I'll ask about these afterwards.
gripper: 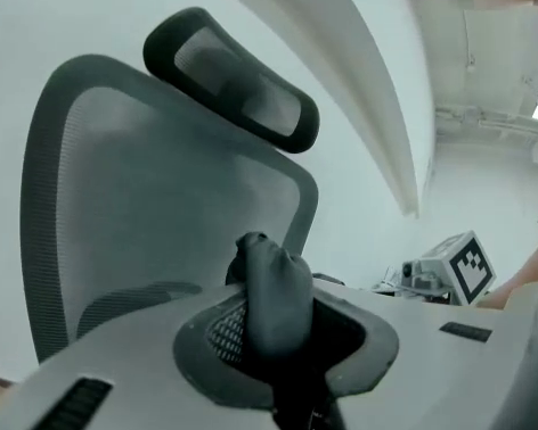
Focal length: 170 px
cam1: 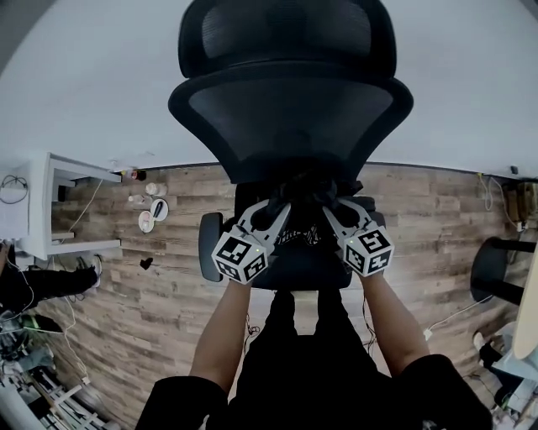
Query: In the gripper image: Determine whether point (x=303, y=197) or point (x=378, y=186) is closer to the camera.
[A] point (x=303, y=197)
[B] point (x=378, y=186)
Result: A
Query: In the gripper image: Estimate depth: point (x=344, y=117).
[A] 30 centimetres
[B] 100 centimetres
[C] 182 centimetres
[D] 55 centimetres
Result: D
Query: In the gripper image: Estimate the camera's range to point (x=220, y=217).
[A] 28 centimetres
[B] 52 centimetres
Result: A
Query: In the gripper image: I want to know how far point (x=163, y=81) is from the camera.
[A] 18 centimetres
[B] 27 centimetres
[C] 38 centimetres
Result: A
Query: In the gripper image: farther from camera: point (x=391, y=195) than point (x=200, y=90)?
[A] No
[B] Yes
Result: B
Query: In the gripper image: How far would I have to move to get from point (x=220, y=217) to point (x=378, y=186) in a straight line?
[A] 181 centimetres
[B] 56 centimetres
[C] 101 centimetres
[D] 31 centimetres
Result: C
